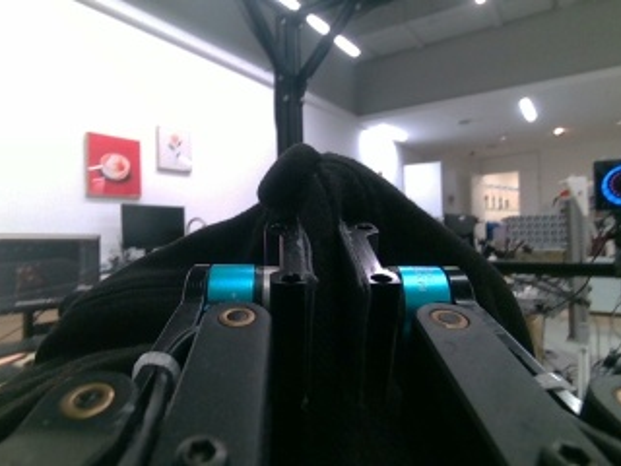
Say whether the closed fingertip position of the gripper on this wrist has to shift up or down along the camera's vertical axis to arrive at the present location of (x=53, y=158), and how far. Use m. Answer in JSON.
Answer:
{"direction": "up", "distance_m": 0.552}

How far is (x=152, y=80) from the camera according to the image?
3.65 meters

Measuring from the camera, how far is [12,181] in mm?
2681

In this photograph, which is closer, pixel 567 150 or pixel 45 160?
pixel 45 160

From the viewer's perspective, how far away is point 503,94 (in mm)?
5704

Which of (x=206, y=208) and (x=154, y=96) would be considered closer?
(x=154, y=96)

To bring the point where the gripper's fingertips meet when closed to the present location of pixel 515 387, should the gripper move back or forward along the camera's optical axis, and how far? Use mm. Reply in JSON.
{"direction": "back", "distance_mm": 56}

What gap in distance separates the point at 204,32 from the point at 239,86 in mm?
665

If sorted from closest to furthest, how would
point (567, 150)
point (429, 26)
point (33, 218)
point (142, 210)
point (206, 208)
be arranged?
1. point (33, 218)
2. point (142, 210)
3. point (206, 208)
4. point (429, 26)
5. point (567, 150)

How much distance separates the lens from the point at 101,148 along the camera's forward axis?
127.30 inches

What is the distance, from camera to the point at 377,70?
642.8cm

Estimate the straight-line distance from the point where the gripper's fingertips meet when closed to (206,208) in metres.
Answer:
4.12

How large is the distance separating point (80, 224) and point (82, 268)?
4.582 feet

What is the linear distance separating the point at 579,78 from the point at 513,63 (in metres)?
0.76

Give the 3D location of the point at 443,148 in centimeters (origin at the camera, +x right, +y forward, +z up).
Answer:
(209.4, 686.5, 134.2)

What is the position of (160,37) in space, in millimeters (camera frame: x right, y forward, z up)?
(-1371, 3723, 1777)

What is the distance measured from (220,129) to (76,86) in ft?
4.92

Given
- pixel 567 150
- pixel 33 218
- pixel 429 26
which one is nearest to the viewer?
pixel 33 218

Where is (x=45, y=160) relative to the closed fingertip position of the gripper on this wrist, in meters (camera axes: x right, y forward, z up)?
(-1.896, 2.748, 0.529)

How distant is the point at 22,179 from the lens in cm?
272.7

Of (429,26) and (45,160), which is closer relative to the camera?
(45,160)

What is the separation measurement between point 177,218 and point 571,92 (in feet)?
16.60

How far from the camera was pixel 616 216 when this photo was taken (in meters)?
1.05

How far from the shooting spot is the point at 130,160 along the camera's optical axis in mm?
3441

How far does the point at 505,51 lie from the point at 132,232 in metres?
5.10

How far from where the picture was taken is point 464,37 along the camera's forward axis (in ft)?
19.07

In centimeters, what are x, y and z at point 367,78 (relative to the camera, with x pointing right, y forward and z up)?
(86.1, 651.4, 235.9)
